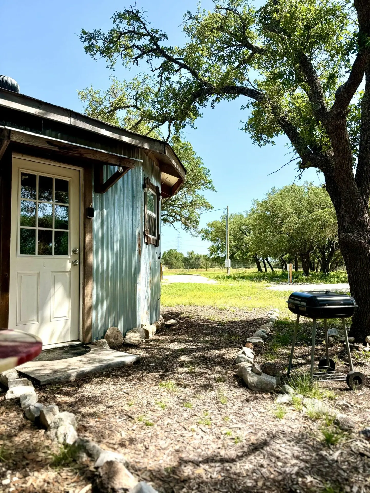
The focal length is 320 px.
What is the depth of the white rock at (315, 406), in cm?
249.0
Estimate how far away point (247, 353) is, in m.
3.963
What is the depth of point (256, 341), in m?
4.750
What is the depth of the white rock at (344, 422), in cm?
223.2
